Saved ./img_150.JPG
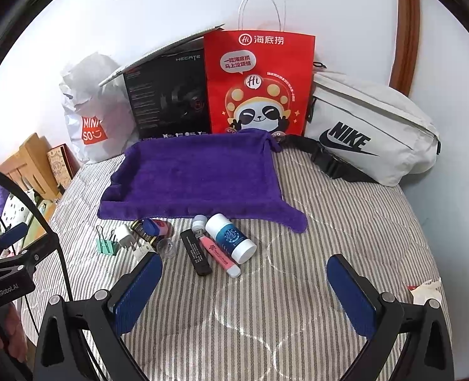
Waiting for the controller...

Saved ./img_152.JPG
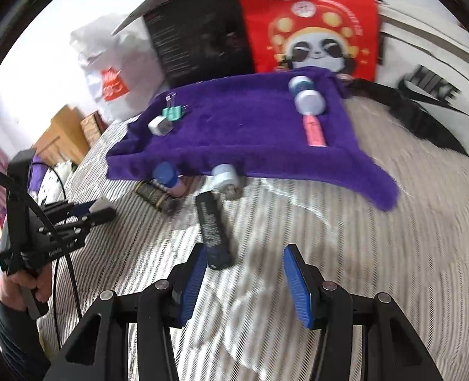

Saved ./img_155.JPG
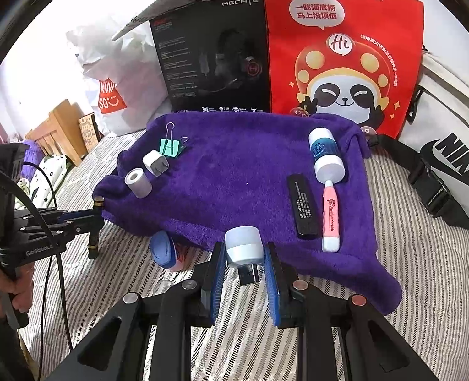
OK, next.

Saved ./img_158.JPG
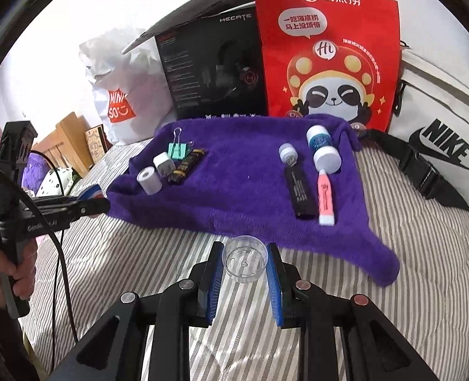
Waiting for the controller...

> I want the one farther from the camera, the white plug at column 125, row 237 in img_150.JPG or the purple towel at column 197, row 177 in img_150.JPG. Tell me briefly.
The purple towel, by depth.
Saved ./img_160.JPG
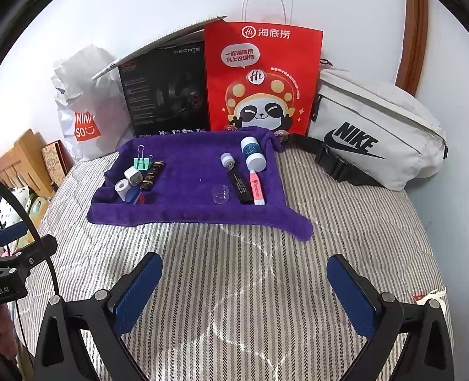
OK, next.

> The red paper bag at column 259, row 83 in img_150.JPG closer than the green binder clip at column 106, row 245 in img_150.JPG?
Nope
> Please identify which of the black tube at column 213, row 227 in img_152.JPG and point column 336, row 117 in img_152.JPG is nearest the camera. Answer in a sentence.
Pretty sure it's the black tube at column 213, row 227 in img_152.JPG.
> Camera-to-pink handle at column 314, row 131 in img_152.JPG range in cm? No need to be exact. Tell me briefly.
20 cm or so.
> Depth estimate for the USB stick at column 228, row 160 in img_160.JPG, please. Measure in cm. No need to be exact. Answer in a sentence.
The USB stick at column 228, row 160 in img_160.JPG sits about 36 cm away.
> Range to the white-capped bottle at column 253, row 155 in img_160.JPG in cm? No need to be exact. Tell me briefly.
34 cm from the camera.
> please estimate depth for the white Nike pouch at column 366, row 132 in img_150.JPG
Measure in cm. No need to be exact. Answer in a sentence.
The depth is 32 cm.
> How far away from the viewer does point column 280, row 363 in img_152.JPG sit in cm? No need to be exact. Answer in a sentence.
It's 9 cm away.
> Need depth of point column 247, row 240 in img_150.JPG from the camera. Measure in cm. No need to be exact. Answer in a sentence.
Its depth is about 25 cm.
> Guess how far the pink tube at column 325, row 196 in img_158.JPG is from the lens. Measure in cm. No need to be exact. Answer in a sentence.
That's 20 cm.
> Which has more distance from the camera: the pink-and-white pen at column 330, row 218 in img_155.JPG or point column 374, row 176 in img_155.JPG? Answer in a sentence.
Point column 374, row 176 in img_155.JPG is further away.
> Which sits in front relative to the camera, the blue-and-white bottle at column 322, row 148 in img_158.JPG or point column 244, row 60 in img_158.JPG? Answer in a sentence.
It's the blue-and-white bottle at column 322, row 148 in img_158.JPG.
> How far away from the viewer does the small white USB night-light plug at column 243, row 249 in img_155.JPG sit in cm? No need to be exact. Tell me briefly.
10 cm, roughly.
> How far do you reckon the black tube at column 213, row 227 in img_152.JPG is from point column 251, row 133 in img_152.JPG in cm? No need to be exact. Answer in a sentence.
They're about 14 cm apart.
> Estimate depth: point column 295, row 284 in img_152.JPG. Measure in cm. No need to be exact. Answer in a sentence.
Point column 295, row 284 in img_152.JPG sits about 8 cm away.
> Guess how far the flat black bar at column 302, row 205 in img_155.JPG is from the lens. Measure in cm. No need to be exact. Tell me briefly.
Around 19 cm.
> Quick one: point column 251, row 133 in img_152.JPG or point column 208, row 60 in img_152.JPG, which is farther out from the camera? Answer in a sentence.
I'd go with point column 208, row 60 in img_152.JPG.
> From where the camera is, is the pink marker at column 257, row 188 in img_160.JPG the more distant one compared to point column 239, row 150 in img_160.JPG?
Nope
